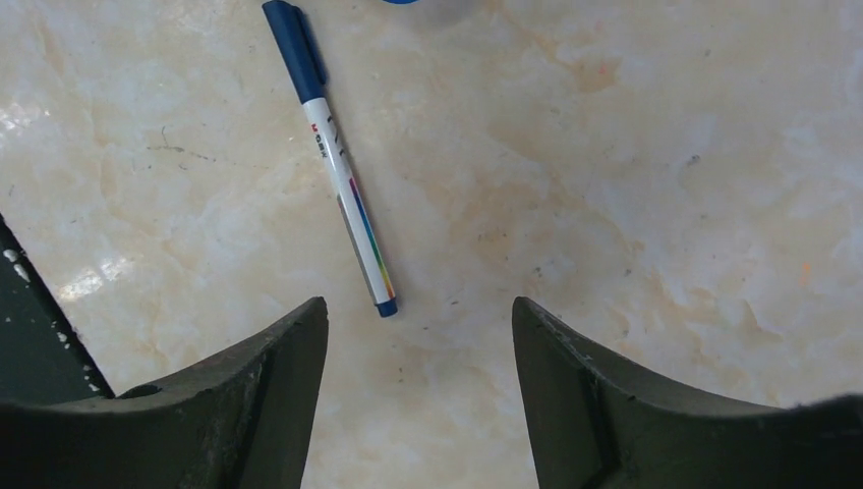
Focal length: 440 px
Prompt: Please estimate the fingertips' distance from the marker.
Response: approximately 0.126m

